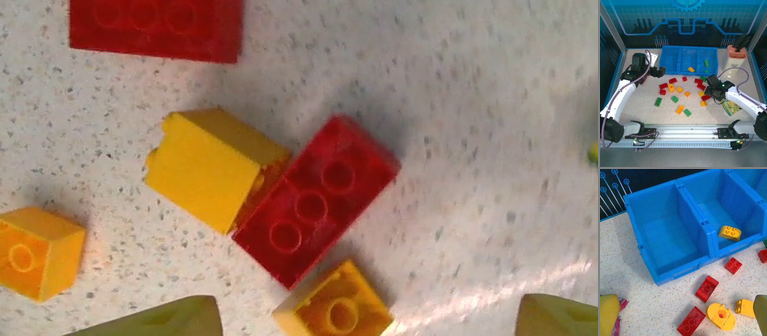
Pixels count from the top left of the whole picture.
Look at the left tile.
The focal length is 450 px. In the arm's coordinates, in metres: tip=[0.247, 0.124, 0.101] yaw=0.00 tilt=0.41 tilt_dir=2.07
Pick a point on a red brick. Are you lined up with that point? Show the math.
Red brick: at (316, 200)
Where the gripper would land: (412, 215)
Error right in the image ≈ -0.035 m
Error up in the image ≈ 0.009 m
Image right, in the arm's axes = (cos(yaw), sin(yaw)) = (cos(0.00), sin(0.00)) = (1.000, 0.000)
Image up, in the arm's axes = (-sin(yaw), cos(yaw)) = (0.000, 1.000)
Move = error right × image right + error up × image up = -0.035 × (1.000, 0.000) + 0.009 × (0.000, 1.000) = (-0.035, 0.009) m
Goal = tip + move = (0.247, 0.124) + (-0.035, 0.009) = (0.212, 0.133) m
Distance to move = √((-0.035)² + 0.009²) = 0.036 m
Lined up (within 0.02 m)? 0.036 ≥ 0.02, so no
